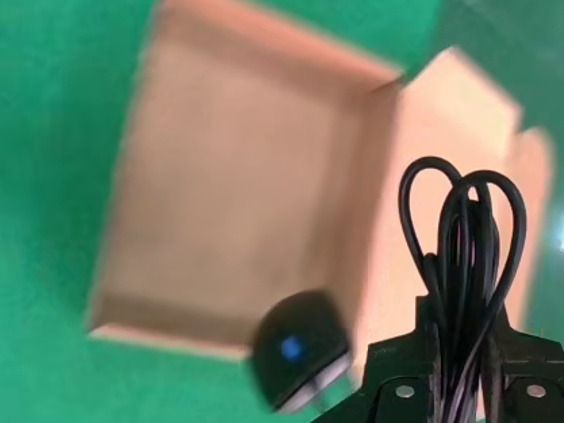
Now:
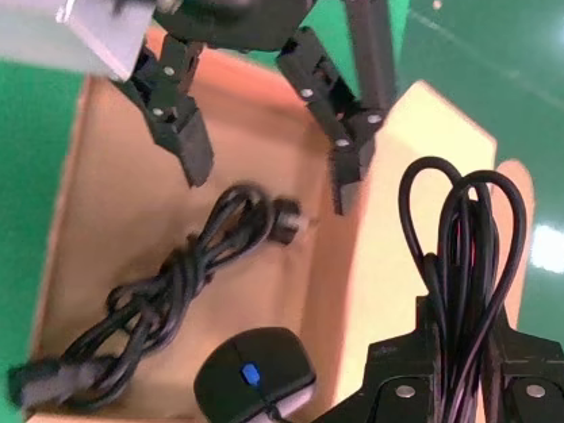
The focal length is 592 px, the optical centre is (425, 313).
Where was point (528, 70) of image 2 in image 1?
out of view
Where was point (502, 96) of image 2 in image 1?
[541, 74]
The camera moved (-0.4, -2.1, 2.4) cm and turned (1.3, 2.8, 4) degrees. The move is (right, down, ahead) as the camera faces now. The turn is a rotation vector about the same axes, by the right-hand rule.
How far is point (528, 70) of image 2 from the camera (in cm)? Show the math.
Match in image 1: out of view, so can't triangulate
Depth by eye ≈ 59.0 cm
